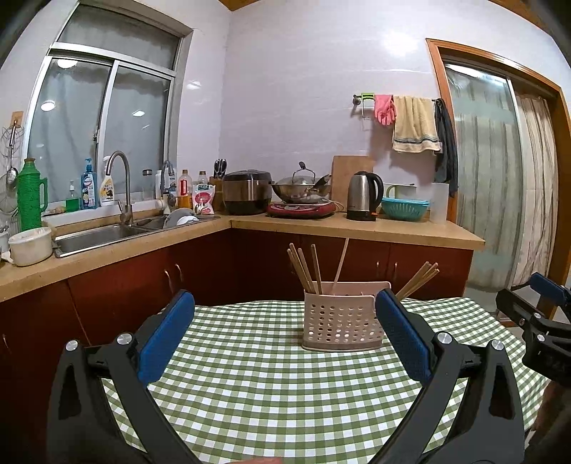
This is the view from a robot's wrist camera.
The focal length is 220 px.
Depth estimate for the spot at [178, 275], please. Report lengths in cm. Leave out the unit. 76.6
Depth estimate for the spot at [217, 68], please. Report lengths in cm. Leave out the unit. 148.3
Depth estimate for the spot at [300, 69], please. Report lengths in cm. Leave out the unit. 129.6
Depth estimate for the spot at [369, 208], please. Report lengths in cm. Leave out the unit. 96.7
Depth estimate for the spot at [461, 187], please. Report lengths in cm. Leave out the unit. 121.4
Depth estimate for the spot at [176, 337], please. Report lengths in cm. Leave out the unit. 8.6
